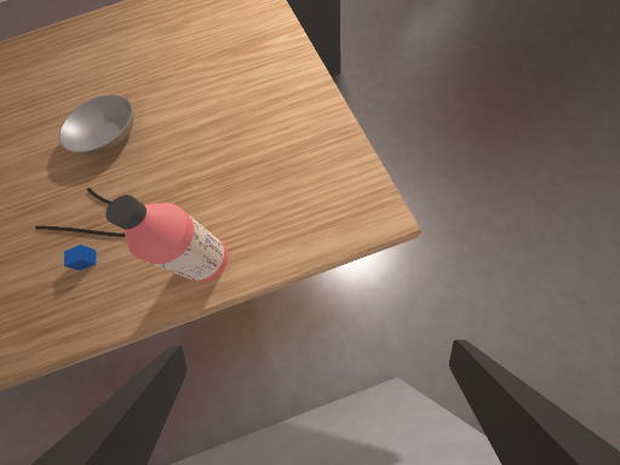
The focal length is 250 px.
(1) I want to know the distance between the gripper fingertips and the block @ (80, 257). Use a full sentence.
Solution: The straight-line distance between the gripper tips and the block @ (80, 257) is 17.6 inches.
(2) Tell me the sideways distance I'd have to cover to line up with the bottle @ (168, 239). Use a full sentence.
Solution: The horizontal offset in the image from the tool tip to the bottle @ (168, 239) is 5.8 inches left.
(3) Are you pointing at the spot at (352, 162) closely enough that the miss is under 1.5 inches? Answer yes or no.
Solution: no
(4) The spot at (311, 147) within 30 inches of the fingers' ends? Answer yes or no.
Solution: yes
